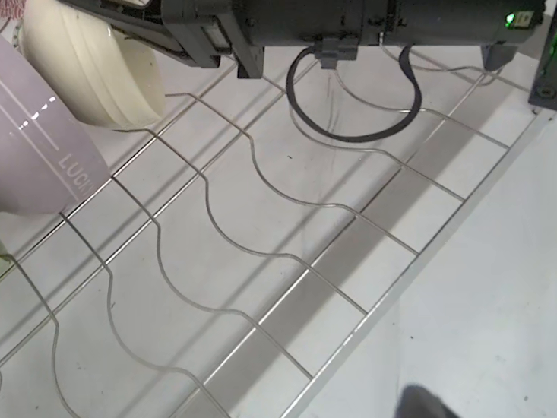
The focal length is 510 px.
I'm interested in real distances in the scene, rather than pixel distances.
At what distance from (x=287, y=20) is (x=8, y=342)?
0.250 meters

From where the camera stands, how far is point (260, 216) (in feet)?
1.113

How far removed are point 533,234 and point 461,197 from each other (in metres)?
0.037

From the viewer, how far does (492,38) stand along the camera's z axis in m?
0.211

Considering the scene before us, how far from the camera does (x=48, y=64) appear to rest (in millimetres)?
251

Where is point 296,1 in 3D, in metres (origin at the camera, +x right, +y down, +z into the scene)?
(0.006, -0.077, 0.204)

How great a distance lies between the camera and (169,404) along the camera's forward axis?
0.955ft

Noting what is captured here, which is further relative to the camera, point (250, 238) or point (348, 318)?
point (250, 238)

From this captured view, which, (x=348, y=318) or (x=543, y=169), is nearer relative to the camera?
(x=348, y=318)

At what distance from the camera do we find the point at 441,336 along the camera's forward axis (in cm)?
30.6

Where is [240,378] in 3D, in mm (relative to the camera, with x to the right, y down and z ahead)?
(-24, 84, 297)

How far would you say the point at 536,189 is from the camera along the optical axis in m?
0.341

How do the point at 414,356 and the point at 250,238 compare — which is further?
the point at 250,238

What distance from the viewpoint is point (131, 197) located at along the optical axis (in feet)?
1.060

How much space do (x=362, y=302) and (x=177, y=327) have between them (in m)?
0.105

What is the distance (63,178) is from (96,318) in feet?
0.320

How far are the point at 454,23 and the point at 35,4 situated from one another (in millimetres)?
196

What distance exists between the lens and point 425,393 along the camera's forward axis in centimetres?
10.4

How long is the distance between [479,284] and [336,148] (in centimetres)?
10.7

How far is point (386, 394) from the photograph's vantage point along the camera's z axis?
294 millimetres

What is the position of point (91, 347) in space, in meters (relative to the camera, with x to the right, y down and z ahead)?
(-0.113, 0.078, 0.305)
